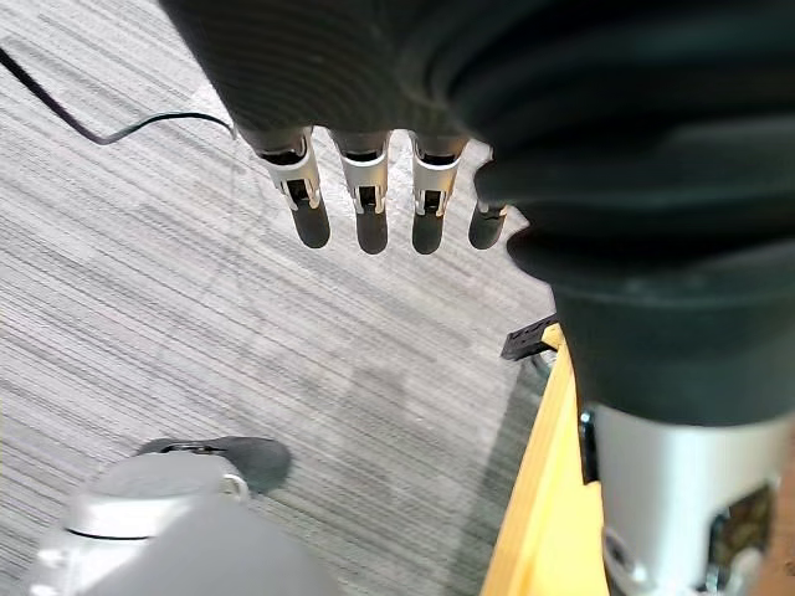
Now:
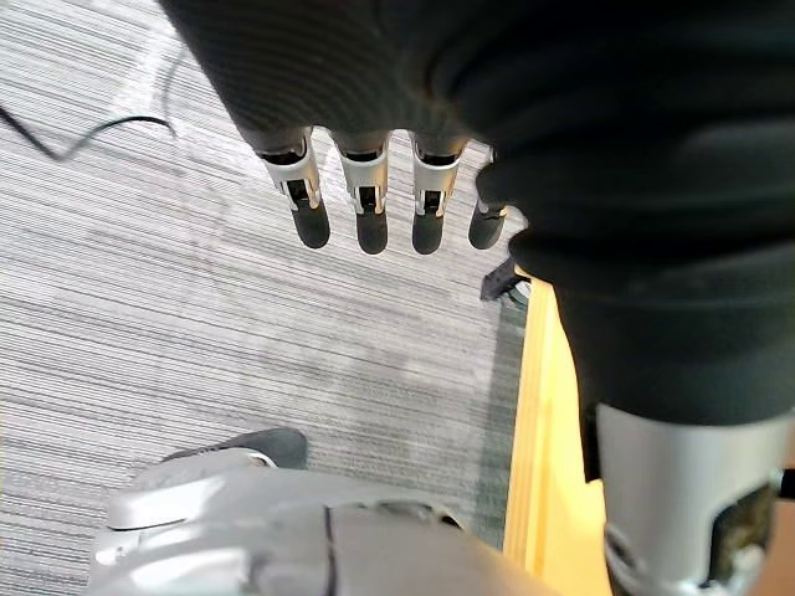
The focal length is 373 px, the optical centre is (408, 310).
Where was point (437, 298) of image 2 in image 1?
[457, 344]
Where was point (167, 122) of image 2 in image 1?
hidden
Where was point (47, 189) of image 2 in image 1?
[115, 157]
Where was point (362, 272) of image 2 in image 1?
[388, 301]
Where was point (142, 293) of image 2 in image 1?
[174, 274]
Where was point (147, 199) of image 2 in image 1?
[202, 187]
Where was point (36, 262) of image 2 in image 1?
[84, 222]
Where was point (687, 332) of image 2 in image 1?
on the gripper
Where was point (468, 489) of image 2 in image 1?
[445, 555]
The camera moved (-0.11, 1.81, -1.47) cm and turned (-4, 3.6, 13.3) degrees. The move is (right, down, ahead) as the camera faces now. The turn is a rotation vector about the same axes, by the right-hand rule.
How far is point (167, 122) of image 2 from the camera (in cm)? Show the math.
Match in image 1: hidden, so can't triangulate
Depth ≈ 60.4 cm
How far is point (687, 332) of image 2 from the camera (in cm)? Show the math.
Match in image 1: it moves with the camera, so can't triangulate
Depth ≈ 4.8 cm
